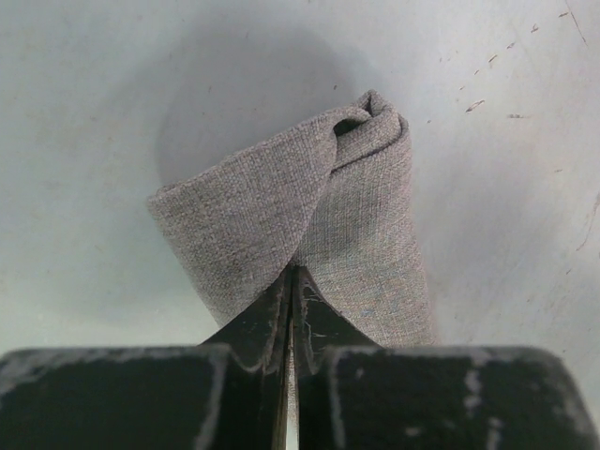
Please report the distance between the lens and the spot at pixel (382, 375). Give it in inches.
Approximately 1.3in

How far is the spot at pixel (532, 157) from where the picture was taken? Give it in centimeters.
Approximately 21.2cm

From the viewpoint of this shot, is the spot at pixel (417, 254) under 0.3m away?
Yes

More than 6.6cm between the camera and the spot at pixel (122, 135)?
Yes

